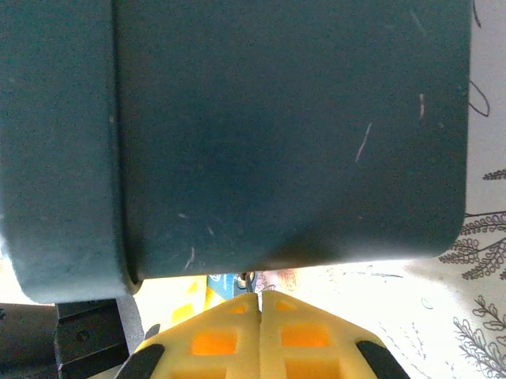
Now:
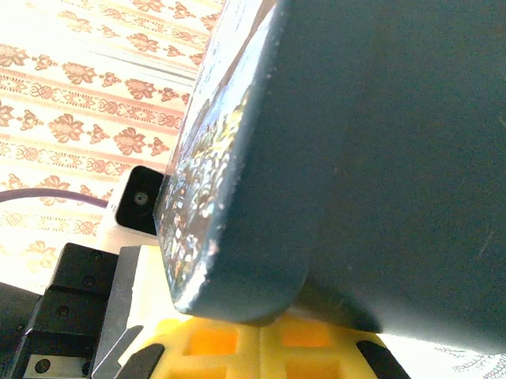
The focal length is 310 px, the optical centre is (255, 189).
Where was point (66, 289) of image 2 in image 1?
moved
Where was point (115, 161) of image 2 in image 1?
hidden
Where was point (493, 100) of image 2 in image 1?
out of view
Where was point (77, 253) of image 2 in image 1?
moved
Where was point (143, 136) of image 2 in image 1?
hidden
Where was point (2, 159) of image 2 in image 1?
out of view
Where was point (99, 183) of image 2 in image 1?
hidden
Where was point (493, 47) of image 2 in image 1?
out of view
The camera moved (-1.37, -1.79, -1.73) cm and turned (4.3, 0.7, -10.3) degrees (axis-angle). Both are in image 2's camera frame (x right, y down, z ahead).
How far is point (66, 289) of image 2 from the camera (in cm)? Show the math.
Match in image 1: it moved, so can't triangulate
Depth by eye ≈ 15.5 cm
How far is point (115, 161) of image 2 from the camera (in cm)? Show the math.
Match in image 1: hidden, so can't triangulate
Depth by eye ≈ 71.5 cm
